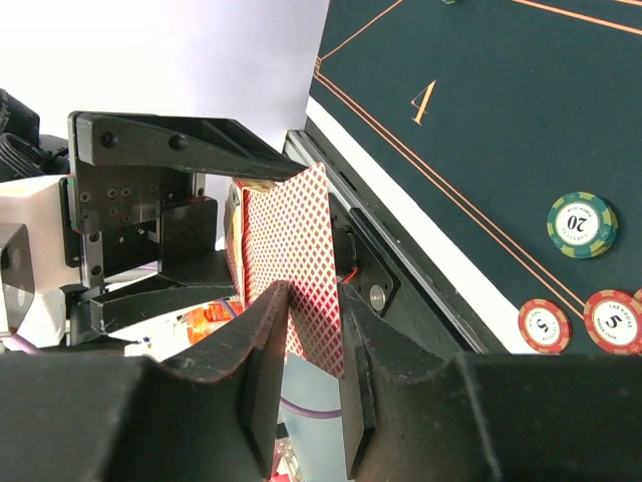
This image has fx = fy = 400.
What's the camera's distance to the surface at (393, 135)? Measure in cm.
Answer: In camera coordinates, the surface at (393, 135) has a depth of 43.8 cm.
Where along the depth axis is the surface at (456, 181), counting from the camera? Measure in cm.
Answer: The camera is separated from the surface at (456, 181) by 35.8 cm.
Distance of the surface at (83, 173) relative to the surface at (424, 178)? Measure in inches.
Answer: The distance separating the surface at (424, 178) and the surface at (83, 173) is roughly 11.9 in.
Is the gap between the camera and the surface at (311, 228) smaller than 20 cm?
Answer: yes
